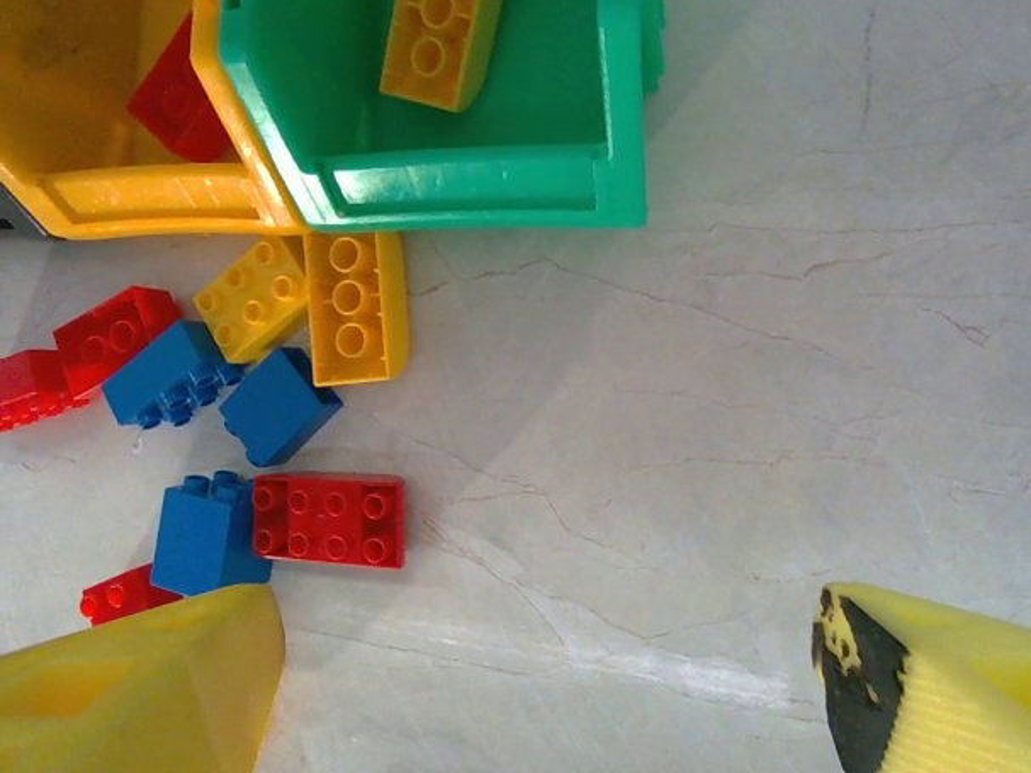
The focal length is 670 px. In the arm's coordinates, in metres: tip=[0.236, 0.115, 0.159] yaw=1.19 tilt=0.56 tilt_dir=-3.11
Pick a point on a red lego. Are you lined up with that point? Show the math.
Red lego: at (332, 520)
Spot straight below the gripper: (647, 485)
Error right in the picture ≈ -0.116 m
Error up in the picture ≈ -0.013 m
Picture right, in the arm's axes = (cos(yaw), sin(yaw)) = (cos(1.19), sin(1.19)) = (0.372, 0.928)
Picture up, in the arm's axes = (-sin(yaw), cos(yaw)) = (-0.928, 0.372)
Move = error right · picture right + error up · picture up = -0.116 · (0.372, 0.928) + (-0.013) · (-0.928, 0.372) = (-0.031, -0.112) m
New position = tip + move = (0.236, 0.115) + (-0.031, -0.112) = (0.205, 0.003) m
Length of the move = √((-0.031)² + (-0.112)²) = 0.116 m
Lined up (within 0.02 m)? 0.116 ≥ 0.02, so no
